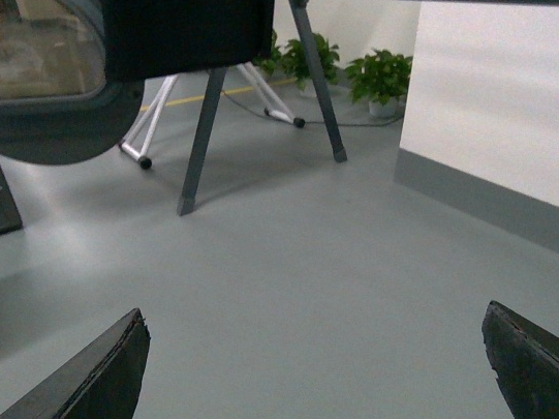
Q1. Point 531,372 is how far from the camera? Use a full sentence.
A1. The camera sees point 531,372 at a depth of 3.2 inches.

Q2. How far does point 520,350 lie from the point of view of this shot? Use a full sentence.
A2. From the lens, point 520,350 is about 3.4 inches away.

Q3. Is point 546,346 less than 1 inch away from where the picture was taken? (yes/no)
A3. no

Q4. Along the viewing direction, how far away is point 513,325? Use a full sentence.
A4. Looking through the camera, point 513,325 is about 3.5 inches away.

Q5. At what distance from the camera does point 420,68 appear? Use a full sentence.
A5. The camera is separated from point 420,68 by 47.1 inches.

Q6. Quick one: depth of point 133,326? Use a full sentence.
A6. Along the camera's viewing axis, point 133,326 is 3.6 inches out.

